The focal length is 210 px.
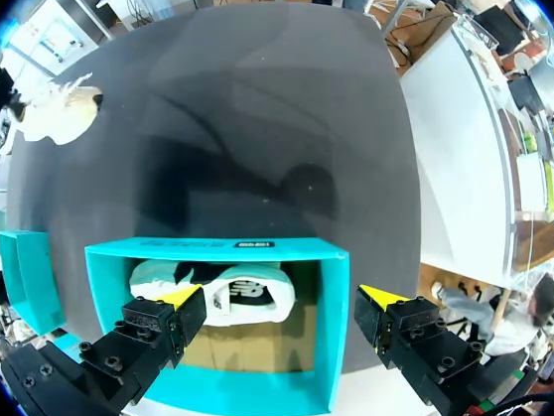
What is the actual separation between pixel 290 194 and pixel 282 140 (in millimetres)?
99

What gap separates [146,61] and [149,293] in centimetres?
54.1

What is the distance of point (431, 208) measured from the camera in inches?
33.64

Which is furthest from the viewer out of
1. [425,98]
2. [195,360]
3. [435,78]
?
[425,98]

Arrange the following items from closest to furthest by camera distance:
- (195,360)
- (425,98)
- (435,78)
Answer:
(195,360) < (435,78) < (425,98)

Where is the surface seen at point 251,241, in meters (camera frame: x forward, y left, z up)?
(0.323, 0.039, -0.053)

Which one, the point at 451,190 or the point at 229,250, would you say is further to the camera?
the point at 451,190

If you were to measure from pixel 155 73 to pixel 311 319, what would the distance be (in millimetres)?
639

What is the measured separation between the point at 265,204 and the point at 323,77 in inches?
11.49

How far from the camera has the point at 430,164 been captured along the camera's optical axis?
84.4 cm

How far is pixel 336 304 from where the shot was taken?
0.246m

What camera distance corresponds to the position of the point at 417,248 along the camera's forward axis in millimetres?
372

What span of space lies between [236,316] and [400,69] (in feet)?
5.964

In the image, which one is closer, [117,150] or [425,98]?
[117,150]

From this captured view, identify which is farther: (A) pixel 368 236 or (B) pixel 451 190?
(B) pixel 451 190

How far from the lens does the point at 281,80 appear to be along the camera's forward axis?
371 millimetres

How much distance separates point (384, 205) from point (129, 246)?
44.4 centimetres

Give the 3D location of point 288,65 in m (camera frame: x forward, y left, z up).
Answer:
(0.373, -0.023, 0.305)

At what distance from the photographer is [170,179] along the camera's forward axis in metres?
0.359

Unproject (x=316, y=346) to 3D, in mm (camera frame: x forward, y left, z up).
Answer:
(342, -75, -272)

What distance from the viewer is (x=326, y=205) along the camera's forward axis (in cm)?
36.7

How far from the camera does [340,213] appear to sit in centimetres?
36.7

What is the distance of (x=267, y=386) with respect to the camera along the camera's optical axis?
303 millimetres
